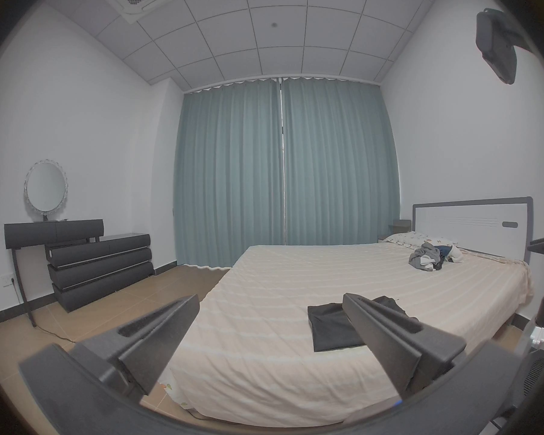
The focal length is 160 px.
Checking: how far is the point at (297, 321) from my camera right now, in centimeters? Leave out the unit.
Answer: 42.8
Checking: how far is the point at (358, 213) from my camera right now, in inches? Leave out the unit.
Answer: 76.1
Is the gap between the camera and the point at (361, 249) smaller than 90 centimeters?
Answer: no
